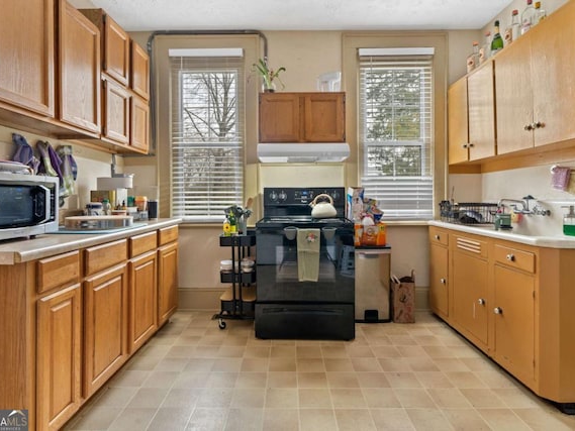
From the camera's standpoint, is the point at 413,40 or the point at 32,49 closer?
the point at 32,49

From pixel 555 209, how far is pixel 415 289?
138 cm

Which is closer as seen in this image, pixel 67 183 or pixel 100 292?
pixel 100 292

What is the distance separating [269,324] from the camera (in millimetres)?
2629

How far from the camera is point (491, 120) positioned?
8.52 ft

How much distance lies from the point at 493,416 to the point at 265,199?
7.44 feet

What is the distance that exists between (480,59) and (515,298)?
6.67ft

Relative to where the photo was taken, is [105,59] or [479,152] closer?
[105,59]

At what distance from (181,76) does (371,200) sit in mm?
2194

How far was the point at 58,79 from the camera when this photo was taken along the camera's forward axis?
1.85 metres

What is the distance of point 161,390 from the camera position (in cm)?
193

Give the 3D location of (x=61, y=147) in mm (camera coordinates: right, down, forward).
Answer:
(-1558, -466, 2328)

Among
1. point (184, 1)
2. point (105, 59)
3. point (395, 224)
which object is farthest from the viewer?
point (395, 224)

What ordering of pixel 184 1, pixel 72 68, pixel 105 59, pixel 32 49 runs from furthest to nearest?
pixel 184 1 > pixel 105 59 > pixel 72 68 > pixel 32 49

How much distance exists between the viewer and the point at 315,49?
3295mm

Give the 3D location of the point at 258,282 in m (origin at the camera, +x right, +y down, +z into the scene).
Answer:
(-0.23, 0.52, 2.63)

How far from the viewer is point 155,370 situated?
2143 millimetres

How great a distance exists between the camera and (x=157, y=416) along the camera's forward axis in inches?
66.6

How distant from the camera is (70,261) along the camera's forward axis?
1.53 meters

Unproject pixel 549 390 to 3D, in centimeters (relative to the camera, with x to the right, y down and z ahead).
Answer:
(133, 89, 173)

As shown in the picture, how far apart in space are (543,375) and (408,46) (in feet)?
9.49

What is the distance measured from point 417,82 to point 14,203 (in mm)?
3309

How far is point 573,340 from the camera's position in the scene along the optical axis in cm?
170
